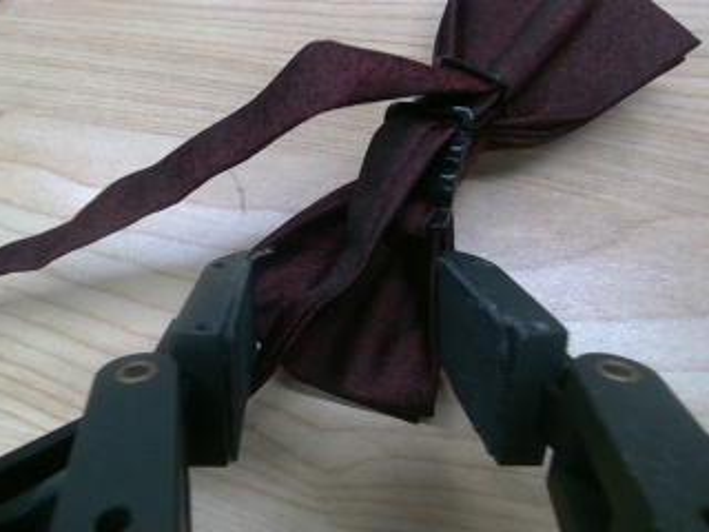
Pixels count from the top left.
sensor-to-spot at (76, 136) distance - 13.8 centimetres
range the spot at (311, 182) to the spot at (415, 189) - 4.4 centimetres
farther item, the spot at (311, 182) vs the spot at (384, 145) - the spot at (311, 182)
